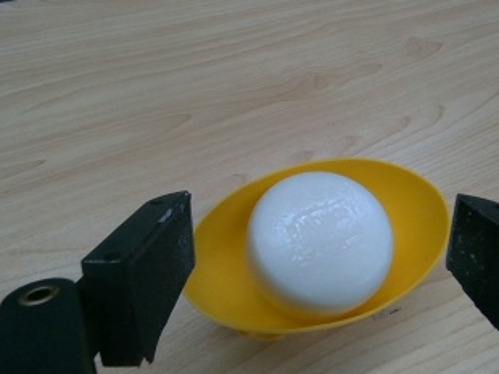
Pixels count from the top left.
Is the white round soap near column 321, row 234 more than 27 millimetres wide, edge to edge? yes
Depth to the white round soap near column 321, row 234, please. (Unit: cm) 14.7 centimetres from the camera.
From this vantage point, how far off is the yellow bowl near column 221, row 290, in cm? I'd say 15.8 centimetres.
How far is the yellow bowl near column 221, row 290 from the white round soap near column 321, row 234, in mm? It's about 52 millimetres.
